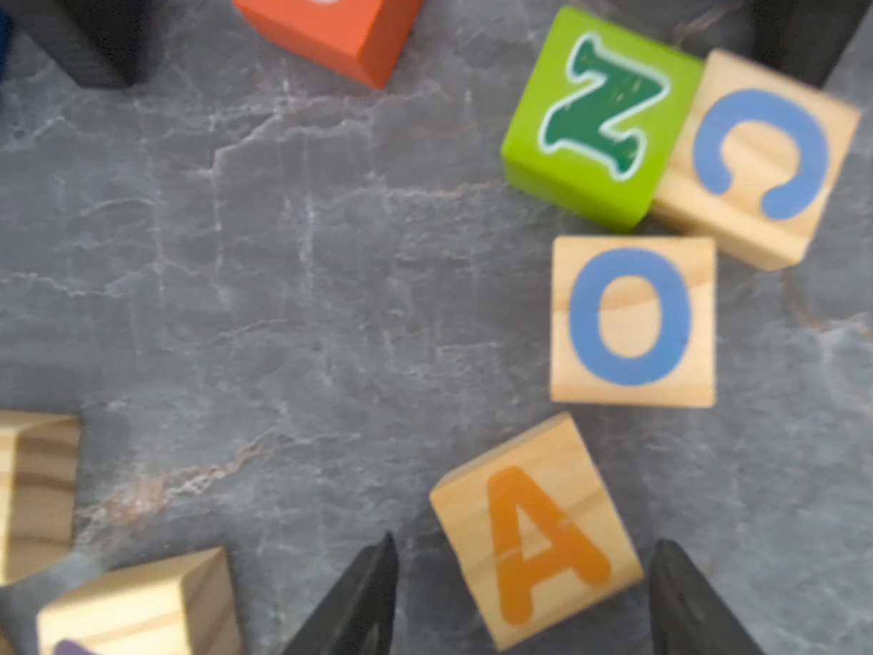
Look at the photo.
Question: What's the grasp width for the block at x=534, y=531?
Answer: 3.1 cm

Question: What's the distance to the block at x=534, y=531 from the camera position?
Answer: 9.0 cm

